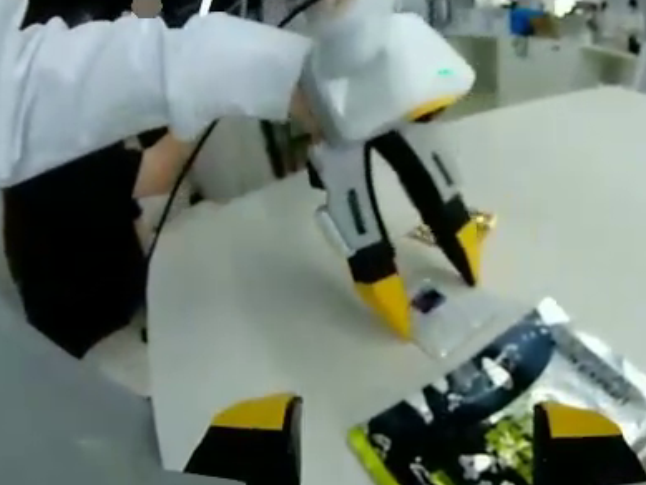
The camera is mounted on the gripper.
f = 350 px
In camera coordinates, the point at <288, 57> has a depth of 196 mm.
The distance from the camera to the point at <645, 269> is 195 mm.
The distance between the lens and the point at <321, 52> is 151 mm.
